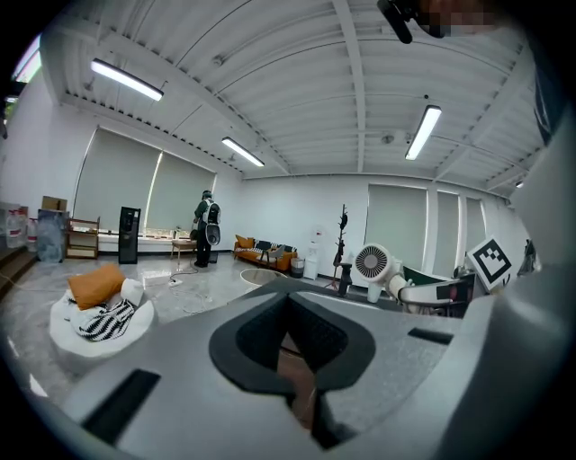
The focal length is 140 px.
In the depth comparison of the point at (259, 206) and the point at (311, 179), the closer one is the point at (311, 179).
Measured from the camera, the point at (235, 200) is 4.66 m away.
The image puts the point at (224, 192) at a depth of 4.23 m.
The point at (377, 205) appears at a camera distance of 2.96 m.
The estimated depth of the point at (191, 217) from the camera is 3.48 m.
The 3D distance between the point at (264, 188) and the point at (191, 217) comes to 2.46 m.
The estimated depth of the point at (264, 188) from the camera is 4.40 m.
